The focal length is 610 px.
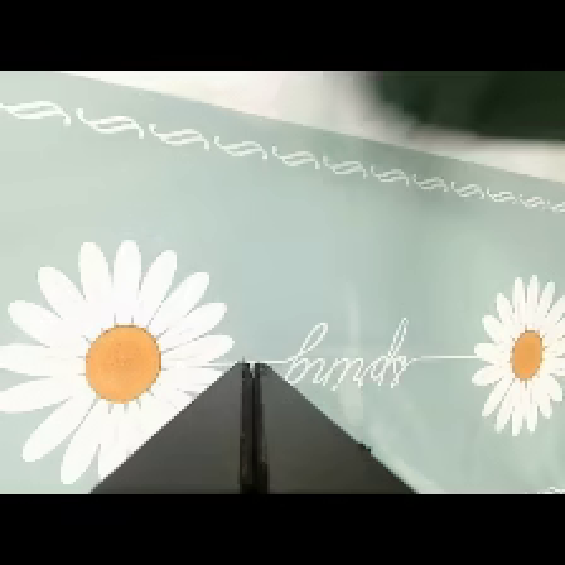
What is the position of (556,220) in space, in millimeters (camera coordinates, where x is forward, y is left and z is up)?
(464, -225, 55)

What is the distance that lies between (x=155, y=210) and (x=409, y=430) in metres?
0.228

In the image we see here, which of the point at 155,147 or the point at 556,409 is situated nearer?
the point at 155,147

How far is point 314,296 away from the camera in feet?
1.162

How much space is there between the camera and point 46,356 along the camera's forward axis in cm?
27.9

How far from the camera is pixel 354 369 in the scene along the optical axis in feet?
1.232

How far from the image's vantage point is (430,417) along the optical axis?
0.415m

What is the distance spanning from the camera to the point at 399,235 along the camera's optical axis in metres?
0.384

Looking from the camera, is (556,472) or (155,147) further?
(556,472)

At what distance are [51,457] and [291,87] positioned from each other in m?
0.227

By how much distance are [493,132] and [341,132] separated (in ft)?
0.433

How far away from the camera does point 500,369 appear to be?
1.471 feet

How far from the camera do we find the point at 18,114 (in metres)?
0.262

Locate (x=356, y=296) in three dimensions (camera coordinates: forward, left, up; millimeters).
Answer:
(371, -57, -2)

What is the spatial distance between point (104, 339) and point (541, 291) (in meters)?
0.337

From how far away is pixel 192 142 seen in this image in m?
0.305

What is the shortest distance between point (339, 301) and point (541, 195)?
20.0cm

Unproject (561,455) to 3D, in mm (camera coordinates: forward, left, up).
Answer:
(498, -245, -134)

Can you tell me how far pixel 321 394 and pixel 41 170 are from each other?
0.660ft

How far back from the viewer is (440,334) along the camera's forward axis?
0.411 meters

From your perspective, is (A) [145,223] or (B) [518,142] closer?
(A) [145,223]
